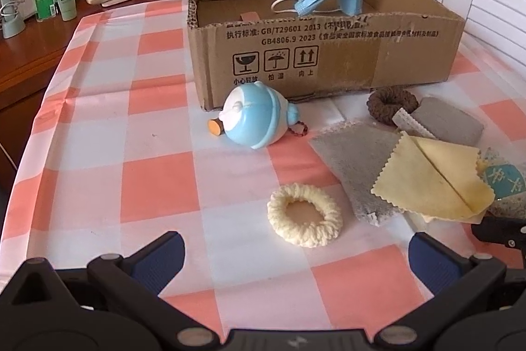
Operator: If you stood in front of the camera looking at it, would the yellow cloth near [428, 177] be on your right?
Robot: no
Operator: The yellow cloth near [428, 177] gets reached by a sideways scan starting at the image centre if the scan goes which way, left or right?
Robot: right
